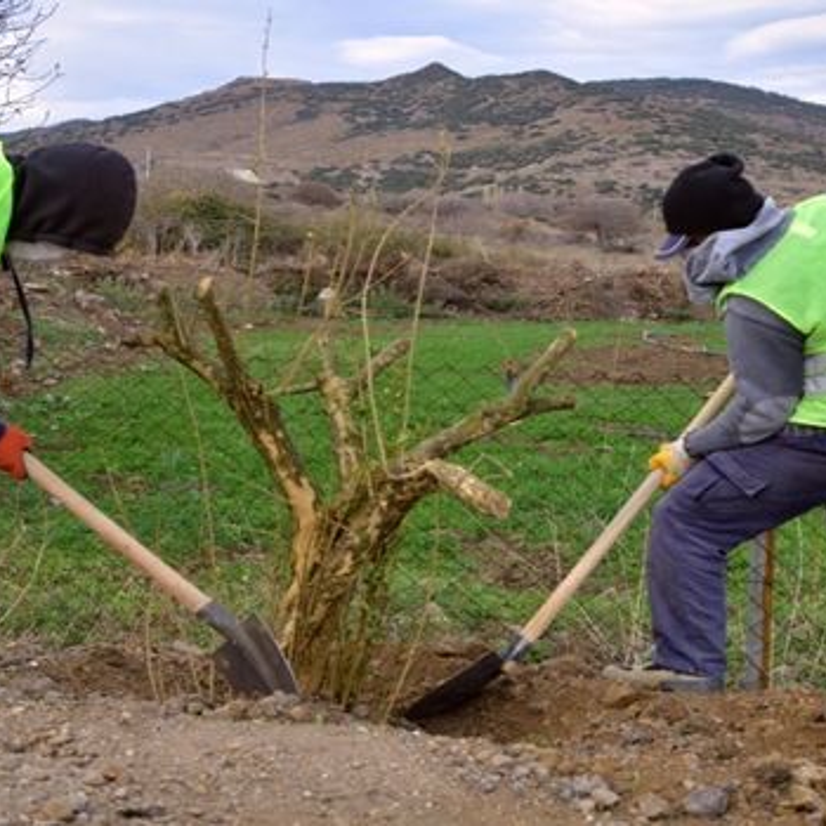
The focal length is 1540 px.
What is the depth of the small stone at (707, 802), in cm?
326.6
